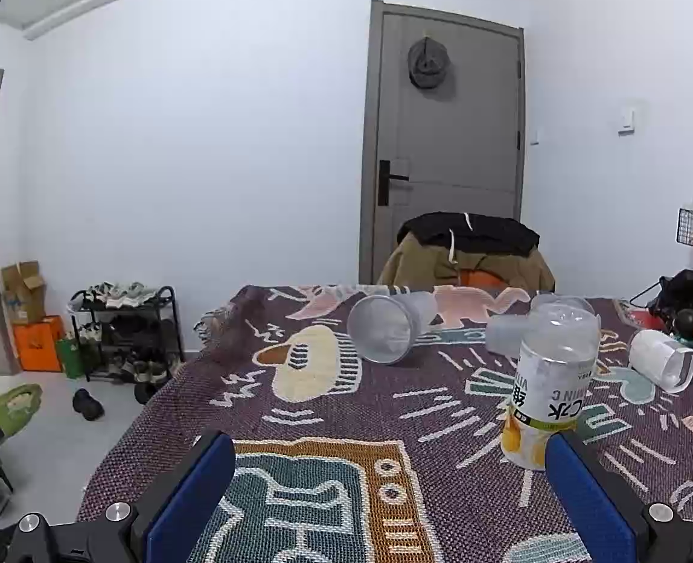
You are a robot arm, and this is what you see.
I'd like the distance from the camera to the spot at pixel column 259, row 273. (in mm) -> Estimated at 1926 millimetres.
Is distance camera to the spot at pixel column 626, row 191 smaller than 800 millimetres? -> no
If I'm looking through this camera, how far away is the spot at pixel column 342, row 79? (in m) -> About 1.727 metres.
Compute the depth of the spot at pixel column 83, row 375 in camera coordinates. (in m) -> Maybe 1.785 metres.
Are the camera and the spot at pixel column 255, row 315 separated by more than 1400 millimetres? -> no
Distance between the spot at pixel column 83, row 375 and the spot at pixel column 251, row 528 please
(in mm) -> They're about 2238 millimetres apart.
